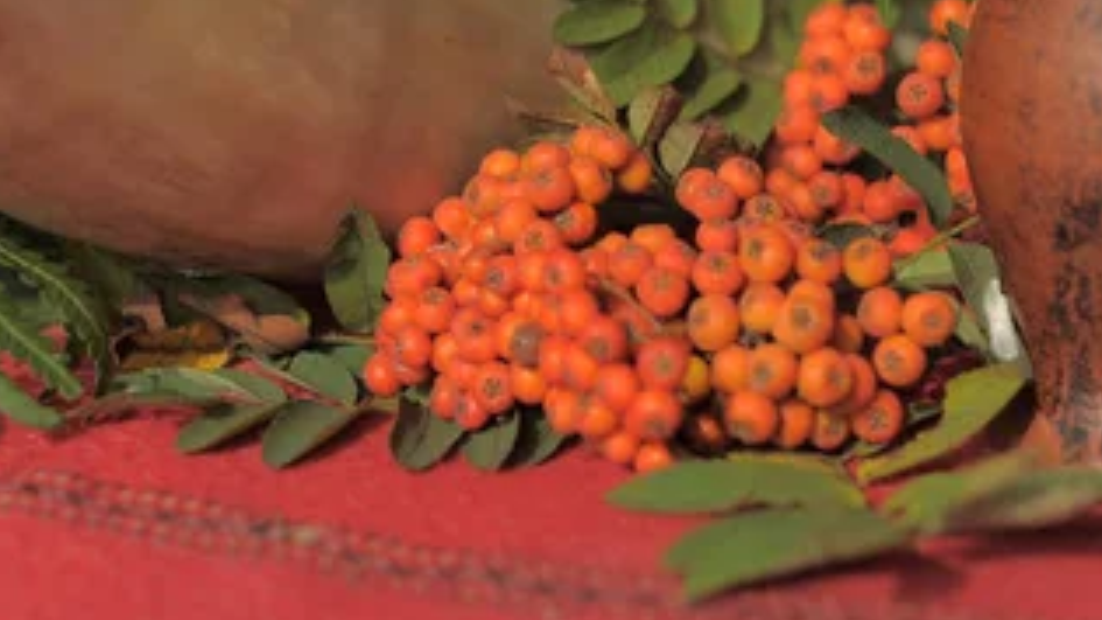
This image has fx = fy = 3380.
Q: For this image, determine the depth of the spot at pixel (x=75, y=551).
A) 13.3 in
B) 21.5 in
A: B
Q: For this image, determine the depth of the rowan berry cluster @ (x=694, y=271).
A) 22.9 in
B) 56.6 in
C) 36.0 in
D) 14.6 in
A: A
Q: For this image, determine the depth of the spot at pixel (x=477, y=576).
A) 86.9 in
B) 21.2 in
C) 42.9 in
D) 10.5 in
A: B
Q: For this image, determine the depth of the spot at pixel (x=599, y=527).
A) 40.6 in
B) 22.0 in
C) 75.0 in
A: B
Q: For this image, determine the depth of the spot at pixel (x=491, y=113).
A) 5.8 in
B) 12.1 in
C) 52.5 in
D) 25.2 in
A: D
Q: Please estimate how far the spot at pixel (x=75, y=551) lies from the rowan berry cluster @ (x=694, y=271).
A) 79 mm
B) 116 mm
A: B
